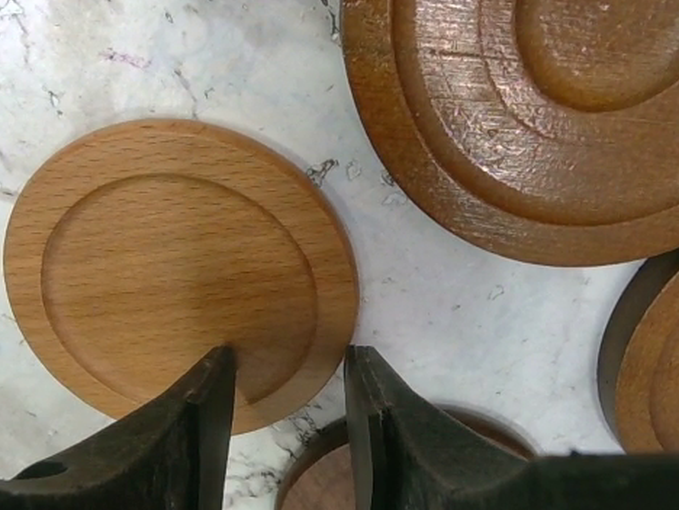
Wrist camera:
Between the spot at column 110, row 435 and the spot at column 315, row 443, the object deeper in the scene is the spot at column 315, row 443.
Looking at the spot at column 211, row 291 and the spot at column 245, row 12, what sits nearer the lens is the spot at column 245, row 12.
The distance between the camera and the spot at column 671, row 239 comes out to 13.2cm.
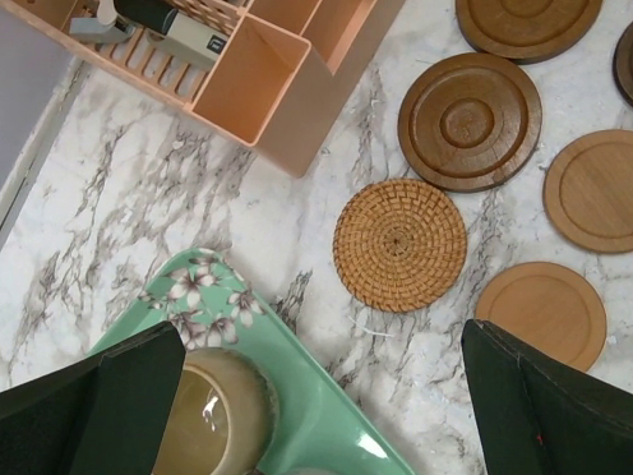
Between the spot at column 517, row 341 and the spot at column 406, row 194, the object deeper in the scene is the spot at column 406, row 194.
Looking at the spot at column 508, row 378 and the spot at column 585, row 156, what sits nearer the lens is the spot at column 508, row 378.
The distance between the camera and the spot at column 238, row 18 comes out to 40.0cm.
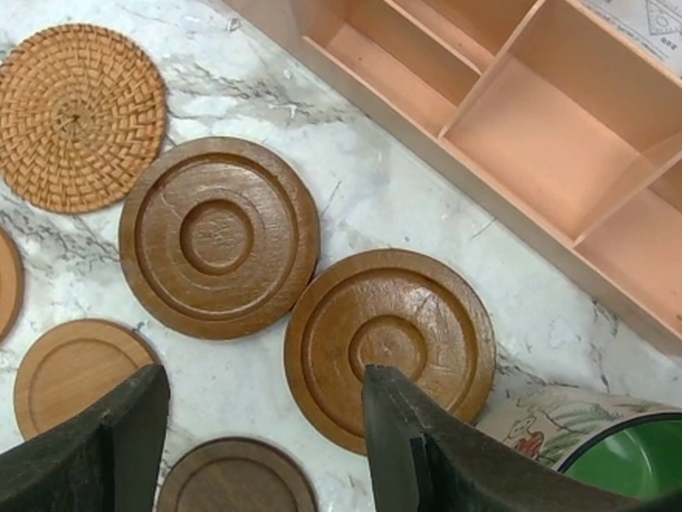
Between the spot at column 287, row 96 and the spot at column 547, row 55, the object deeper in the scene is the spot at column 287, row 96.
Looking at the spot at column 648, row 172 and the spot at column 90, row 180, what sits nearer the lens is the spot at column 648, row 172.
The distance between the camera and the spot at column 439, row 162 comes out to 31.7cm.
